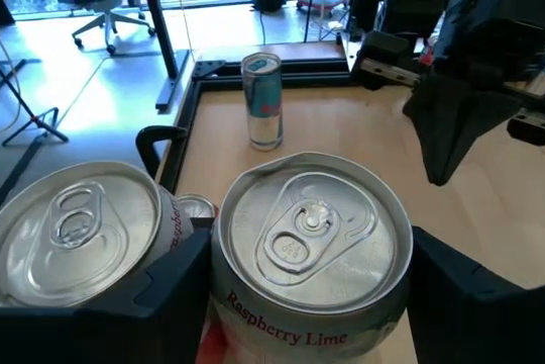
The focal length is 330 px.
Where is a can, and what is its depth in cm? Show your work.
Position in the image: (313, 247)
Opposite edges: (212, 257), (410, 259)
Size in pixels = √((410 - 212)² + (259 - 257)²) = 198 px
Physical size ≈ 5.1 cm
Depth = focal length × physical size / size in pixels = 330 × 5.1 / 198 = 8.5 cm
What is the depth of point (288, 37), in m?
2.616
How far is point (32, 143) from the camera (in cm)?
199.1
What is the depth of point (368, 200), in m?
0.097
